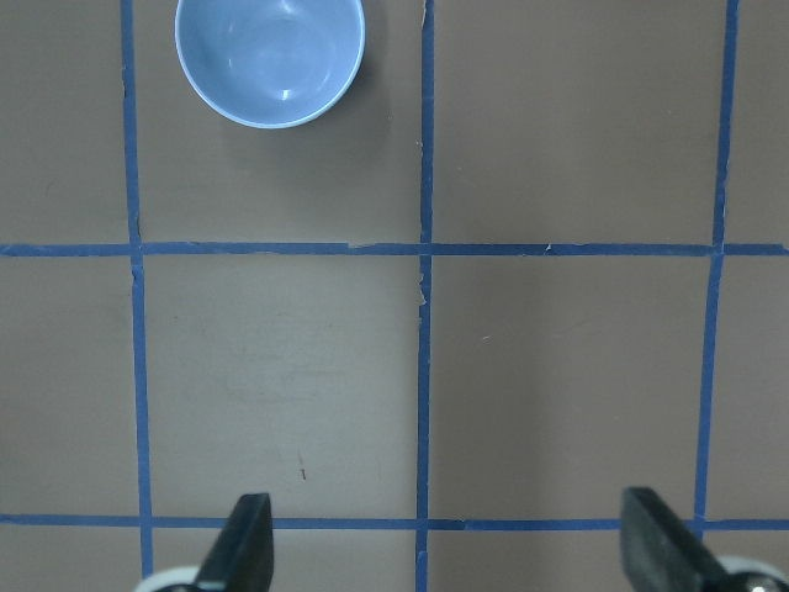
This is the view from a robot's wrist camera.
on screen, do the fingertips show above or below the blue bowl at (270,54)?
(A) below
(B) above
(A) below
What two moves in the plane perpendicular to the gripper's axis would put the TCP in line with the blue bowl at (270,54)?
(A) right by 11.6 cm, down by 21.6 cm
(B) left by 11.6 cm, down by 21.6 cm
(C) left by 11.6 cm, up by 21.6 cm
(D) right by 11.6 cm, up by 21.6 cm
(C) left by 11.6 cm, up by 21.6 cm
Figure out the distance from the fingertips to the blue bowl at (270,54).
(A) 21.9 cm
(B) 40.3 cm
(B) 40.3 cm
